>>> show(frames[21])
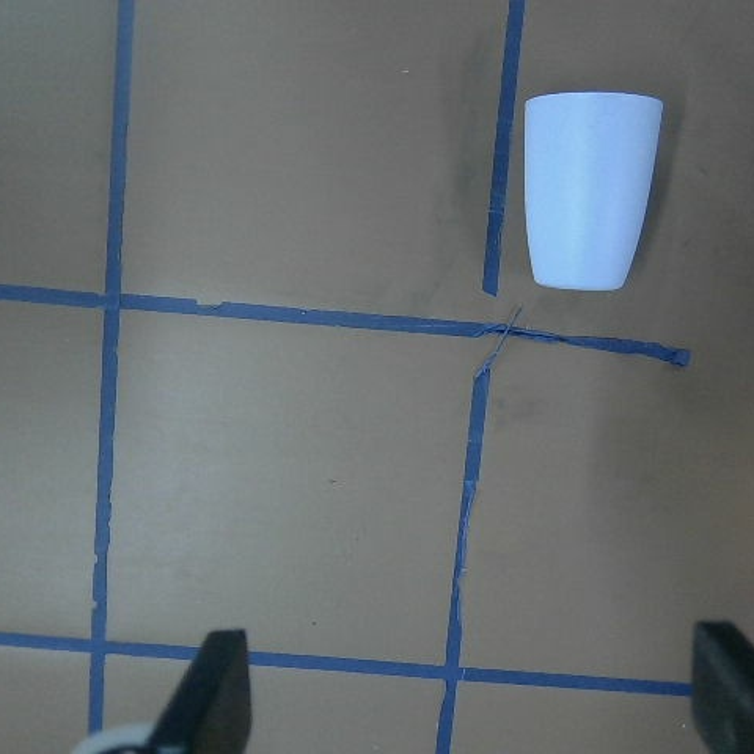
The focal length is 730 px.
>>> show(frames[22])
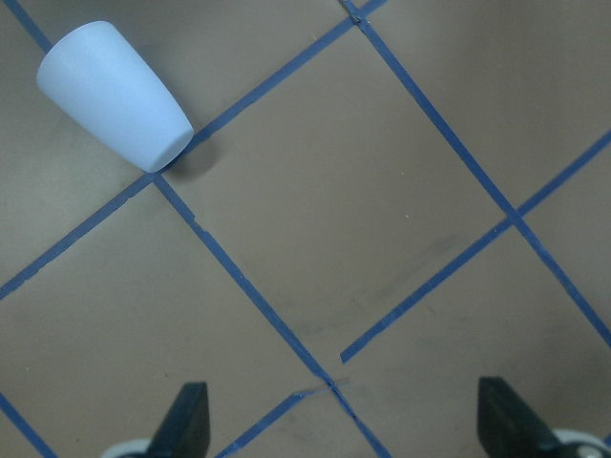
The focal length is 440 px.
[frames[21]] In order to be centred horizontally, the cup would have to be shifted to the left.
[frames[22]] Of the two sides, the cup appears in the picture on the left.
